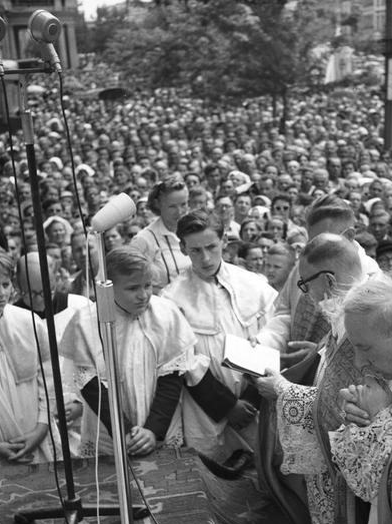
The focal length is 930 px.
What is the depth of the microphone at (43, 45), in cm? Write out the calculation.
Edge pixels: (50, 13), (51, 70)
Real size parallel to the image plane ≈ 20.4 cm
Apparent size = √((51 - 50)² + (70 - 13)²) = 57 px
Distance from the camera = focal length · real size / apparent size = 930 · 20.4 / 57 = 332.8 cm
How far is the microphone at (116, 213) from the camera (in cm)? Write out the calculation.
Edge pixels: (90, 228), (136, 205)
Real size parallel to the image plane ≈ 14.2 cm
Apparent size = √((136 - 90)² + (228 - 205)²) = 51 px
Distance from the camera = focal length · real size / apparent size = 930 · 14.2 / 51 = 258.9 cm
